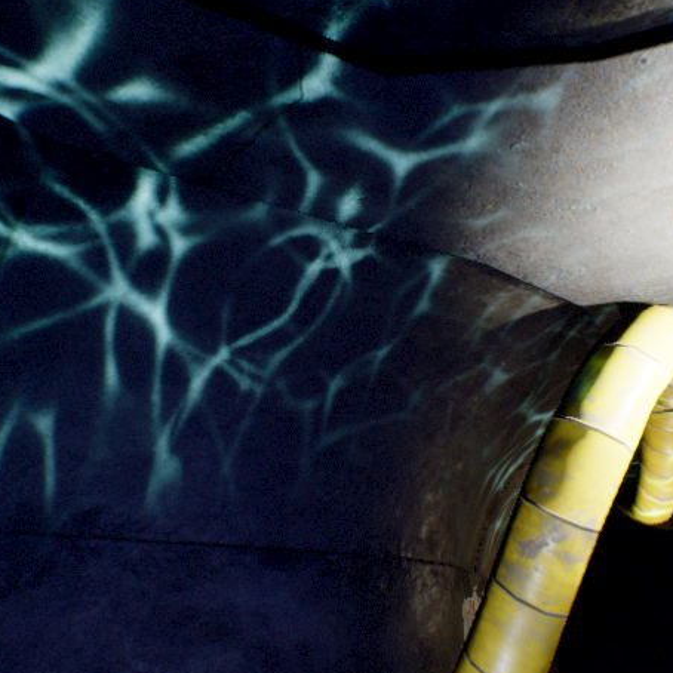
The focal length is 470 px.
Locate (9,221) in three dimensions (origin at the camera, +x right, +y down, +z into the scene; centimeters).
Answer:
(-176, -62, 241)

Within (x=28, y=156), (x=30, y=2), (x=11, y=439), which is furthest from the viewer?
(x=11, y=439)

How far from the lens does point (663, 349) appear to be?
2.85 metres

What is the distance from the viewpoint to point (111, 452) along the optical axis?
2.97 m

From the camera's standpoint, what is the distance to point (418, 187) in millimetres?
2455

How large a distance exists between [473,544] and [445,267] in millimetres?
3390

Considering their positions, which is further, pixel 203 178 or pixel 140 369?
pixel 140 369

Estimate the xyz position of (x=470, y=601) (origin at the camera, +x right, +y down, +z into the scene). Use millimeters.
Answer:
(1366, 2745, 5035)

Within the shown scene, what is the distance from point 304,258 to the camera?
2.94 metres

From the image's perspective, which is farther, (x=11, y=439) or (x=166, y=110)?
(x=11, y=439)

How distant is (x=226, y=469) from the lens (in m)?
3.26

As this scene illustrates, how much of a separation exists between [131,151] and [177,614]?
2.76 metres

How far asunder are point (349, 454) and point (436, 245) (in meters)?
1.68

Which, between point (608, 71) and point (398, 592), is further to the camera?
point (398, 592)

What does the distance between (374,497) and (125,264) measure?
2477 mm

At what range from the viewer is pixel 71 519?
9.29ft

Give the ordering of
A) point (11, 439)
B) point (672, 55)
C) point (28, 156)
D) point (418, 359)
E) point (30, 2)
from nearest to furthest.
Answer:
1. point (30, 2)
2. point (672, 55)
3. point (28, 156)
4. point (11, 439)
5. point (418, 359)

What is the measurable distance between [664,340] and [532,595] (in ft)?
5.28

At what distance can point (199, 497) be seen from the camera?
3.18 meters

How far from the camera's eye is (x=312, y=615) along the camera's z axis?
129 inches

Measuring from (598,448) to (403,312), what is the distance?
1.38 m

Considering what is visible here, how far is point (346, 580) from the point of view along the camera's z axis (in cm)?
347

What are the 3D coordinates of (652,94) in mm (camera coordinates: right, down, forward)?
(1286, -994, 2071)
